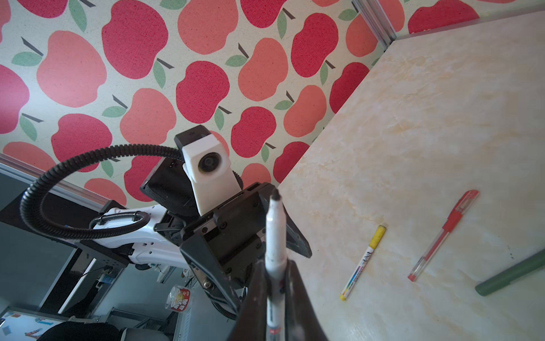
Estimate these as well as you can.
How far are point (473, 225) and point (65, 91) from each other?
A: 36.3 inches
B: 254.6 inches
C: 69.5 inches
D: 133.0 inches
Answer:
A: 36.3 inches
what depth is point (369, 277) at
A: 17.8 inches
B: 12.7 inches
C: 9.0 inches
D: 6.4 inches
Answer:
B: 12.7 inches
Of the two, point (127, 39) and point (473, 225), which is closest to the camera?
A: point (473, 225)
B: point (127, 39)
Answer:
A: point (473, 225)
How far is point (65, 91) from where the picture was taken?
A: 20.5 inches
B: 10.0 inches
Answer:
A: 20.5 inches
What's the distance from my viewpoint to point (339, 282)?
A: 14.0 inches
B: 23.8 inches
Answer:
A: 14.0 inches
